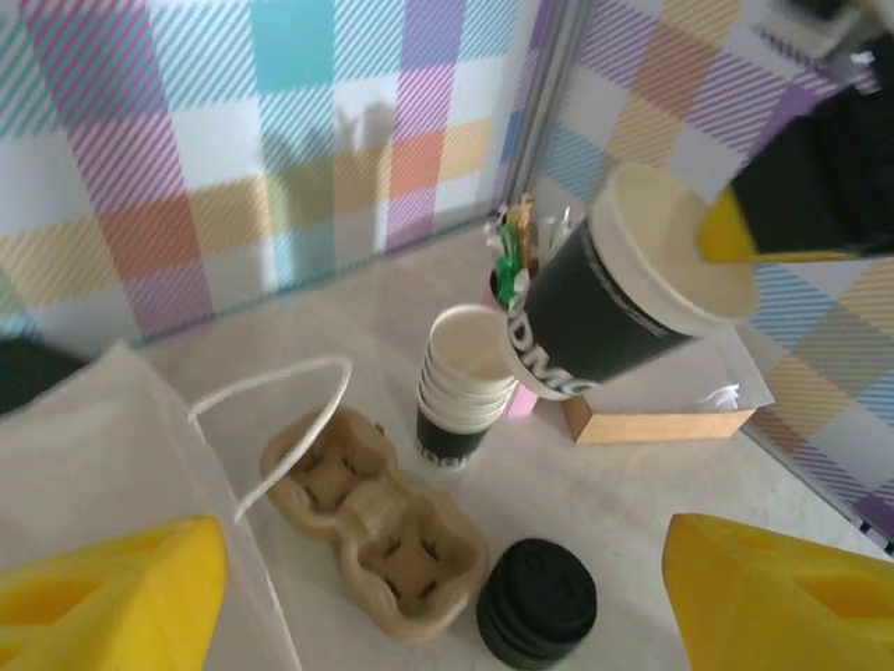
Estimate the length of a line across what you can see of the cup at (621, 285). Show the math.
Real size ≈ 11.6 cm
Endpoints: (508, 365), (696, 233)
Size in the image = √((696 − 508)² + (365 − 233)²) = 230 px
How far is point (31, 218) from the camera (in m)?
0.491
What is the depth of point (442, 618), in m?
0.416
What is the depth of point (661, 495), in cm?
60.4
